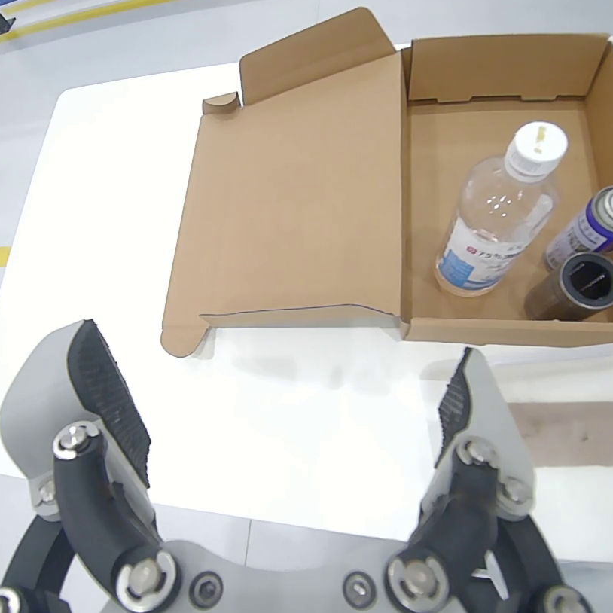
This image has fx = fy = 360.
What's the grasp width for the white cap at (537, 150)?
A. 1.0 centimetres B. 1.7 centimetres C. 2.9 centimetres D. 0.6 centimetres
C. 2.9 centimetres
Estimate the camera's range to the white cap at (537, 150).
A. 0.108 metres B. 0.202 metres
B. 0.202 metres
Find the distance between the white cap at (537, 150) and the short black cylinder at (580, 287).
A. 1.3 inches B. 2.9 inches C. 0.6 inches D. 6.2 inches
D. 6.2 inches
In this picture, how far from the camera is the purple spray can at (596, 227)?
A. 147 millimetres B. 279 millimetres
B. 279 millimetres
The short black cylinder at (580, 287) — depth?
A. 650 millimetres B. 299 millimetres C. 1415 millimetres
B. 299 millimetres
